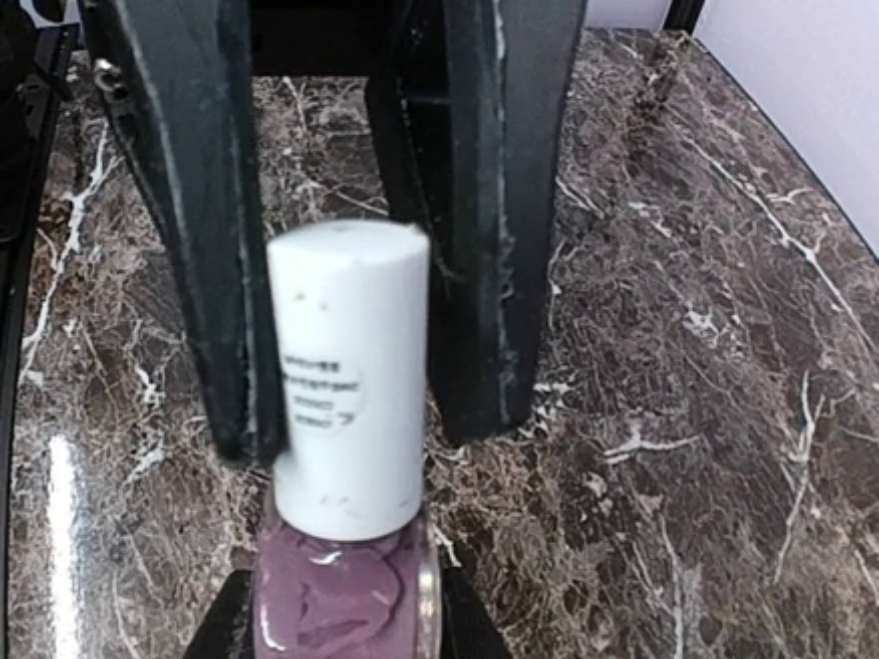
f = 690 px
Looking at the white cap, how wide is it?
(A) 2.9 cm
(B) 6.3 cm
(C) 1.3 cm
(C)
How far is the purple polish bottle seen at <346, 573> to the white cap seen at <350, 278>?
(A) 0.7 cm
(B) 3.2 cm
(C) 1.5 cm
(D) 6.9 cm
(B)
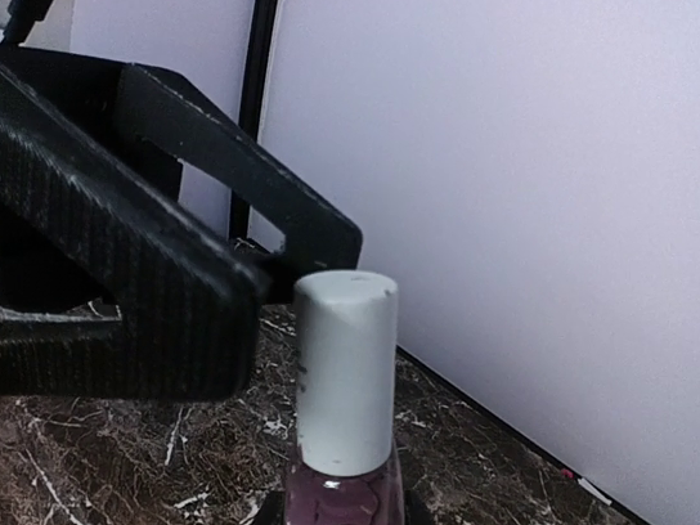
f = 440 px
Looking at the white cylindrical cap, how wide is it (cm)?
1.4 cm
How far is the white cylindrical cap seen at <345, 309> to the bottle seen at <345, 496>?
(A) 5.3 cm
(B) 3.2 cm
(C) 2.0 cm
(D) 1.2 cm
(B)
